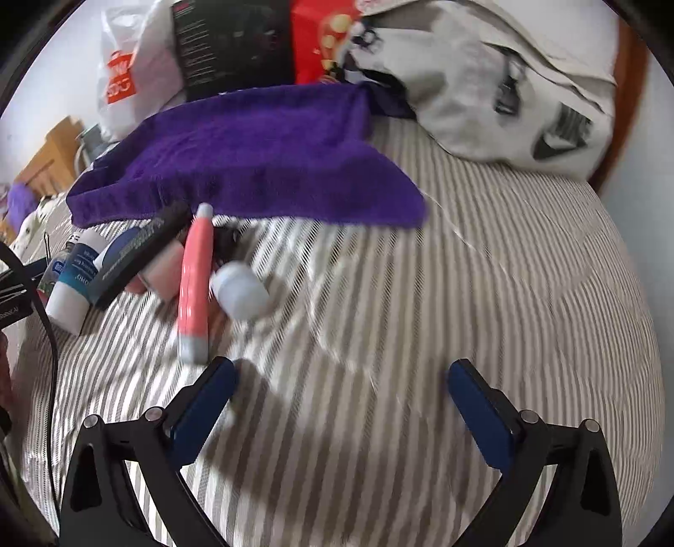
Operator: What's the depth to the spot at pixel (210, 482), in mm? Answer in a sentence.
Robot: From the viewpoint of this photo, the spot at pixel (210, 482) is 78 mm away.
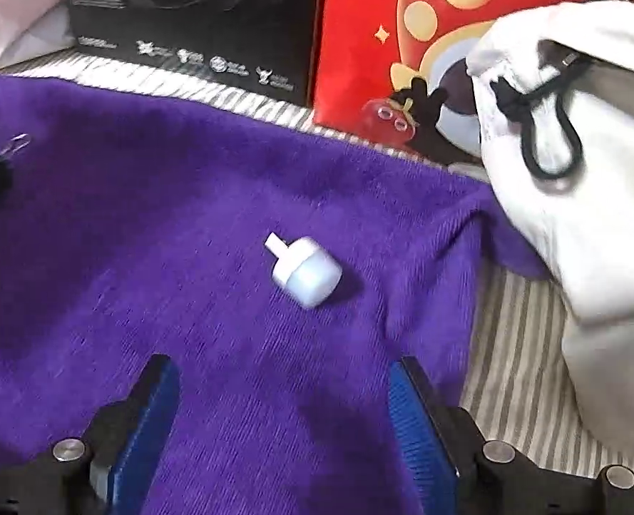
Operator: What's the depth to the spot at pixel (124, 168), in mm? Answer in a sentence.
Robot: From the viewpoint of this photo, the spot at pixel (124, 168) is 228 mm away.
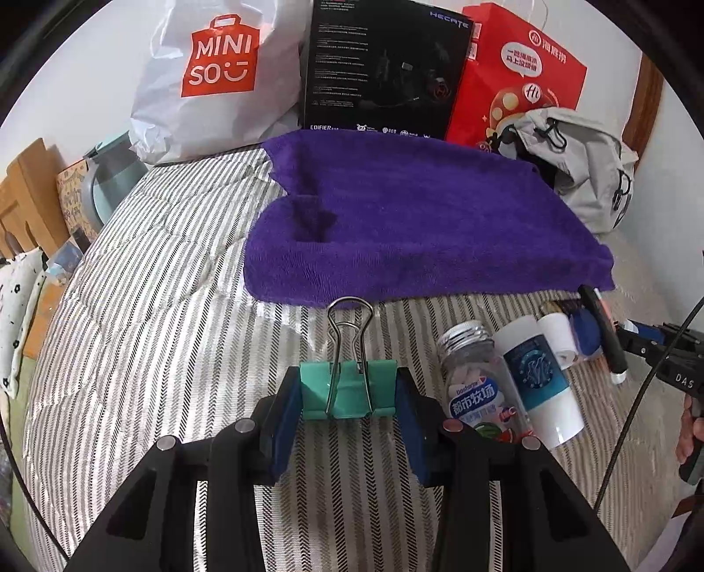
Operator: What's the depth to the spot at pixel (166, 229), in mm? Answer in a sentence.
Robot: From the viewpoint of this photo, the spot at pixel (166, 229) is 199 mm away.
